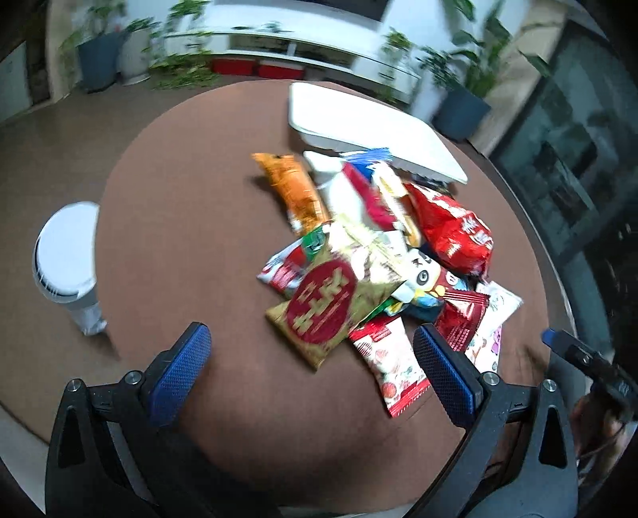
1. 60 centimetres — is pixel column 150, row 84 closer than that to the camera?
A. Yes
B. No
B
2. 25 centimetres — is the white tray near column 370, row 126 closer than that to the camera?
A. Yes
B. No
B
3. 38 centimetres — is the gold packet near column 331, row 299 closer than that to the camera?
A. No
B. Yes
B
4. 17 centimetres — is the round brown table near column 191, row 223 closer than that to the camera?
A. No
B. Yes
A
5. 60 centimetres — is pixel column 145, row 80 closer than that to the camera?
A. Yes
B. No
B
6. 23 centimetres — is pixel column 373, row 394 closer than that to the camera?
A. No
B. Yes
B
